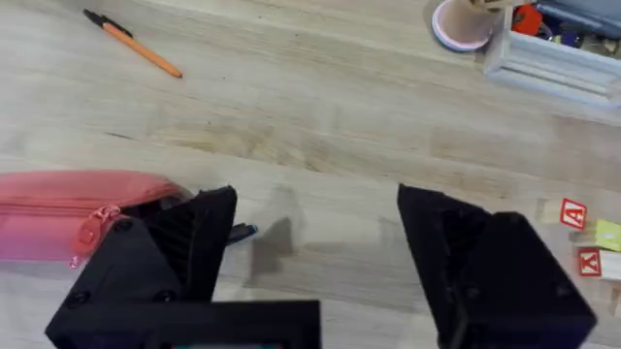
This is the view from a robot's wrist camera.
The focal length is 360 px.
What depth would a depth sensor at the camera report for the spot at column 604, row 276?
0.381 m

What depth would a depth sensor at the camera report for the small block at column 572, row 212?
0.395 m

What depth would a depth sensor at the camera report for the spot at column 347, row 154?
0.422 m

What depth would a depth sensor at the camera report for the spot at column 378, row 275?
0.389 m

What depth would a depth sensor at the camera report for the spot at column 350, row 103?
0.441 m

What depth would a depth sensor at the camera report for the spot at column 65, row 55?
0.424 m

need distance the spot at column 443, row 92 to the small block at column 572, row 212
0.201 m

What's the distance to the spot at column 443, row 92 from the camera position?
0.456 m

